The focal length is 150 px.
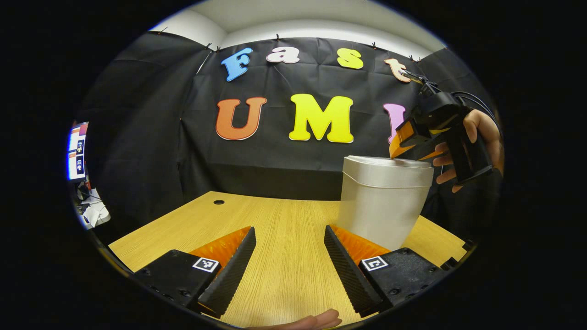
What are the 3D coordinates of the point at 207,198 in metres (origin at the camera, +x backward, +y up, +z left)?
(-0.632, -0.159, 0.424)

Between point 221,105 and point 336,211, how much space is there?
2.859 ft

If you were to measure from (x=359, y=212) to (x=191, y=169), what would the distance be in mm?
853

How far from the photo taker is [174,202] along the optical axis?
2.091 ft

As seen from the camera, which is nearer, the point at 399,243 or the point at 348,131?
the point at 399,243

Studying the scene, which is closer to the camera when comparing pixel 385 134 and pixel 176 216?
pixel 176 216

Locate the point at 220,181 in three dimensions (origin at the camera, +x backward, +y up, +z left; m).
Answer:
(-0.735, -0.070, 0.394)

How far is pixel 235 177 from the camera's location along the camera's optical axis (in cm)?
73.4

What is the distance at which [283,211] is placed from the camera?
0.59 m

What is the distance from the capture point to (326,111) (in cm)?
70.9

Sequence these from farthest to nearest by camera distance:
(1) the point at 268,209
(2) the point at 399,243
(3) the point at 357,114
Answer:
(3) the point at 357,114
(1) the point at 268,209
(2) the point at 399,243

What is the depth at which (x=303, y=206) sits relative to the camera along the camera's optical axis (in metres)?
0.65

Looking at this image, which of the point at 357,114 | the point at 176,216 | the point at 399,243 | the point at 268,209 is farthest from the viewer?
the point at 357,114

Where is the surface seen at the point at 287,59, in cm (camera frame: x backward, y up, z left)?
(-66.4, 78.0, 3.1)

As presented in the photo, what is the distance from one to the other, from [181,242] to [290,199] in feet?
1.86

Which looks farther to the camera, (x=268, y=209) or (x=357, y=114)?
(x=357, y=114)

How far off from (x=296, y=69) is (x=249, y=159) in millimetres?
664

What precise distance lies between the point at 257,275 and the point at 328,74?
1.06 meters

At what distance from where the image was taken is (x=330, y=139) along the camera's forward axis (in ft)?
2.37

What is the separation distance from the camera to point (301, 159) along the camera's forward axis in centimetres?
72.8

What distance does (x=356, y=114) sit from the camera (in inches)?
27.71

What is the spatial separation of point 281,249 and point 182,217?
15.42 inches

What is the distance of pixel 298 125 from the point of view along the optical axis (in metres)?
0.72
